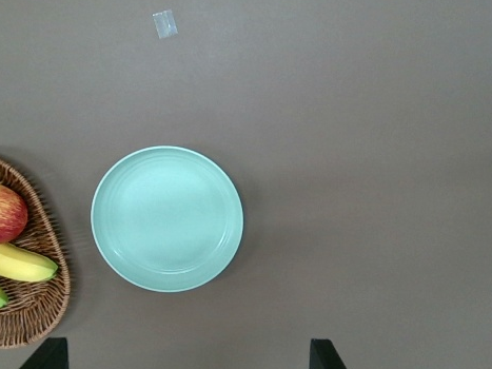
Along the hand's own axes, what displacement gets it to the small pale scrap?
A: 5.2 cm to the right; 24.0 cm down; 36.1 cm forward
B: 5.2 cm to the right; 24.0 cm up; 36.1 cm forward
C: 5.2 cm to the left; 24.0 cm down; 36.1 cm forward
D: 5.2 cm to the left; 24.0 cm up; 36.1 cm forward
D
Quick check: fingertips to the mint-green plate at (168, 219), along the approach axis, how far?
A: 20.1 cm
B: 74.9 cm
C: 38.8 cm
C
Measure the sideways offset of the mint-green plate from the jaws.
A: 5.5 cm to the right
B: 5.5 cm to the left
B
